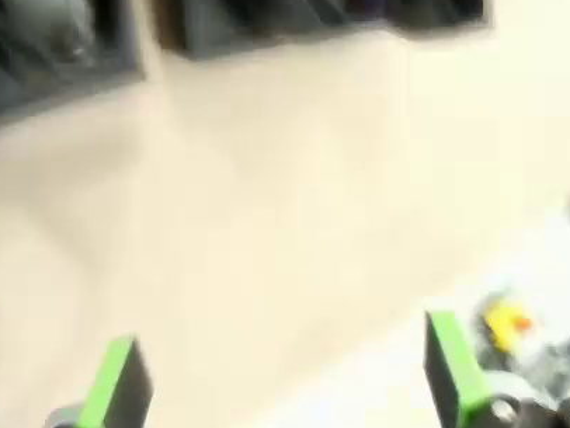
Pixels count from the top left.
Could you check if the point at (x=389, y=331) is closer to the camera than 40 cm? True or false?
False

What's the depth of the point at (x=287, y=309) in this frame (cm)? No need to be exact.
48 cm

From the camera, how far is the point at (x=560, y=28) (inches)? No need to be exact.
25 in

